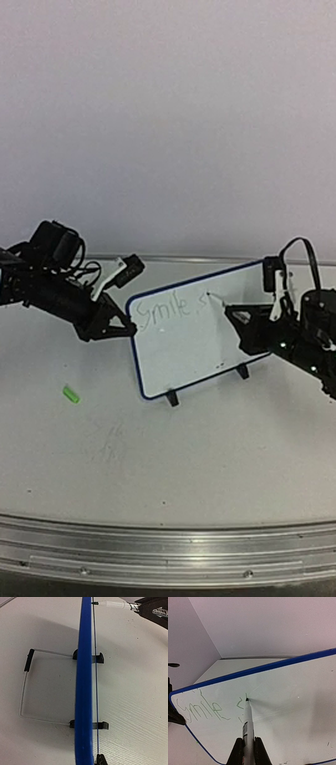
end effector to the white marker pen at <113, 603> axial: 9.2 centimeters.
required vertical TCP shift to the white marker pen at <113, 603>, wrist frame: 11.8 centimeters up.
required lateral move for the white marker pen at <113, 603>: Right.
